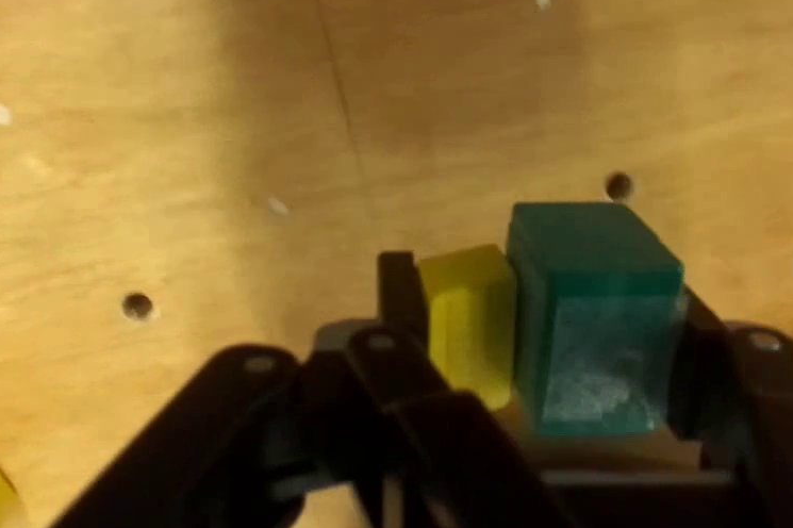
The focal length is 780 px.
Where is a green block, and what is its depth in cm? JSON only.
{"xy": [597, 269], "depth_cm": 13.4}
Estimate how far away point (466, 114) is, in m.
0.24
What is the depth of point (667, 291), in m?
0.14
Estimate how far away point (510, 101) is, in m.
0.24
